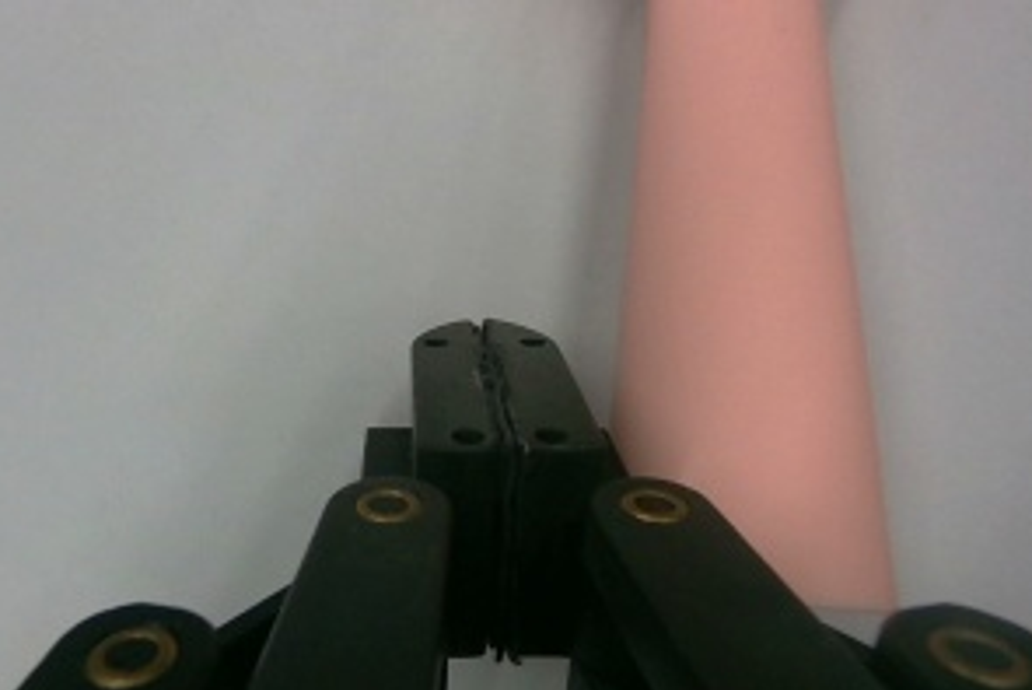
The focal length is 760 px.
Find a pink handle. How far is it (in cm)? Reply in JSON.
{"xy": [743, 316], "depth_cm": 9.0}
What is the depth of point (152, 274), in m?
0.13
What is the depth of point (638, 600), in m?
0.07
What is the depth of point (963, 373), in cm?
10.2
